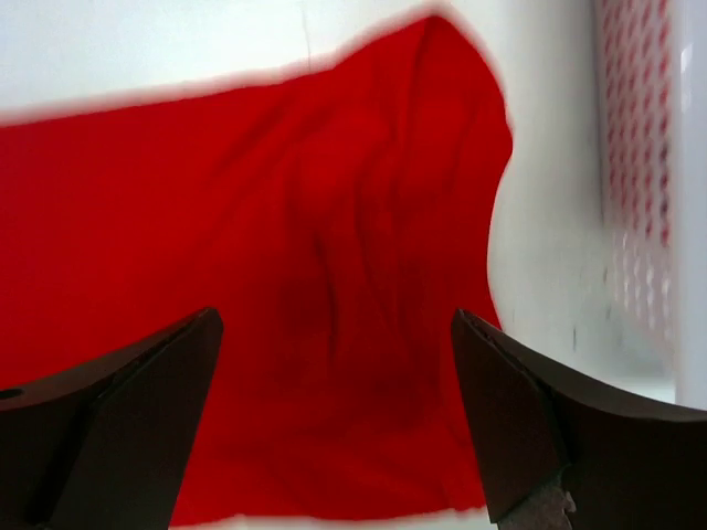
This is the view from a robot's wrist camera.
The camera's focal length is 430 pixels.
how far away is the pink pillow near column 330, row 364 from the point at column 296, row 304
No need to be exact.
not in view
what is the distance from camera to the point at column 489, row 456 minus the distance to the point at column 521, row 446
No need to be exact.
2 cm
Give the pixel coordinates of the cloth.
column 277, row 221
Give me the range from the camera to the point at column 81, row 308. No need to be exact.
23 cm
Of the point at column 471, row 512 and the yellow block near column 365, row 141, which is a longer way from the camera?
yellow block not visible
